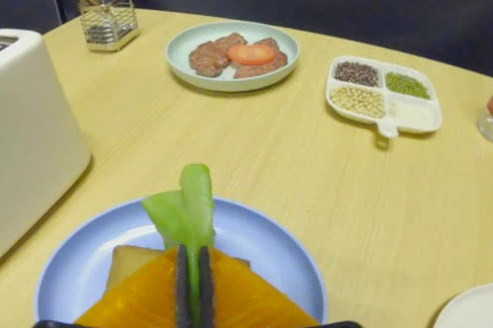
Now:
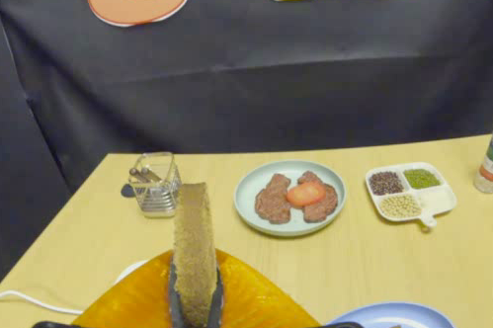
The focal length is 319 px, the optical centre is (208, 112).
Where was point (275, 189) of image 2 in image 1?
[222, 44]
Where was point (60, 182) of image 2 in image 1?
hidden
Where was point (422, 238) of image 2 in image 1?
[371, 152]
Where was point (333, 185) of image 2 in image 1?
[288, 54]
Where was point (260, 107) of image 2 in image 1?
out of view
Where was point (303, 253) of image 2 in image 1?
[209, 111]
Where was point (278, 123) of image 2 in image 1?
[272, 2]
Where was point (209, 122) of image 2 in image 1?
out of view
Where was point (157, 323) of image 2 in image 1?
on the gripper
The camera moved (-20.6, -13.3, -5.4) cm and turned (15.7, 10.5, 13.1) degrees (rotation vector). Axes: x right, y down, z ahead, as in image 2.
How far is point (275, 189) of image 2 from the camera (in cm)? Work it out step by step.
Match in image 1: (222, 44)
Lens distortion: too large to triangulate
Depth: about 55.8 cm
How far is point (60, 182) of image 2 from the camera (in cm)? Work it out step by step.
Match in image 1: hidden, so can't triangulate
Depth: about 94.0 cm
